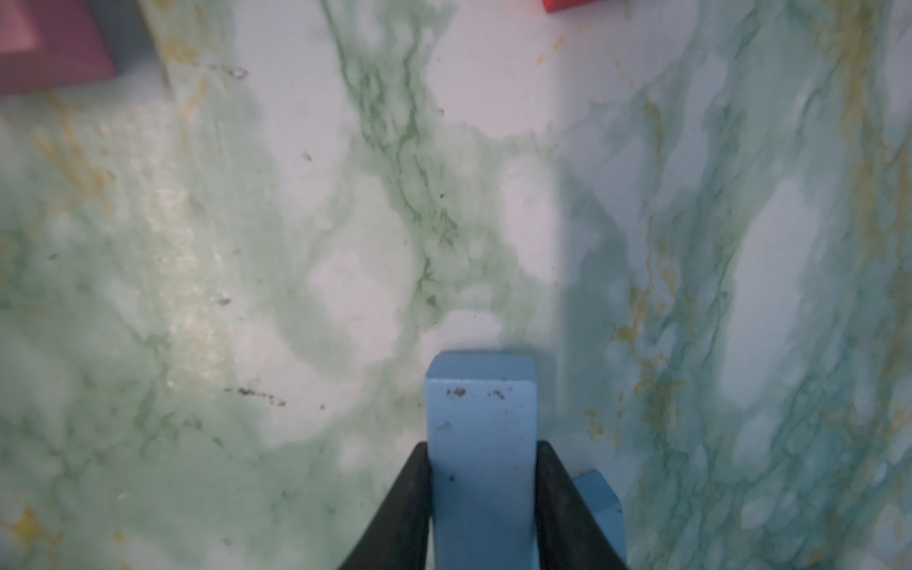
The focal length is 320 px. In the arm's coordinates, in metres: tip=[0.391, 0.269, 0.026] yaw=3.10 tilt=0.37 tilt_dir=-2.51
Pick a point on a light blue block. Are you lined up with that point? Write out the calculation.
Light blue block: at (479, 386)
Where the gripper would land: (475, 460)
Error right in the picture ~ -0.002 m
Error up in the picture ~ 0.029 m
Picture right, in the arm's axes = (cos(yaw), sin(yaw)) = (cos(3.10), sin(3.10)) = (-0.999, 0.042)
Picture up, in the arm's axes = (-sin(yaw), cos(yaw)) = (-0.042, -0.999)
Move = error right * picture right + error up * picture up = -0.002 * (-0.999, 0.042) + 0.029 * (-0.042, -0.999) = (0.001, -0.029) m
Target = tip + move = (0.391, 0.269) + (0.001, -0.029) = (0.392, 0.240) m
Distance to move = sqrt(0.001**2 + (-0.029)**2) = 0.029 m
Lined up (within 0.02 m)? 0.029 >= 0.02, so no
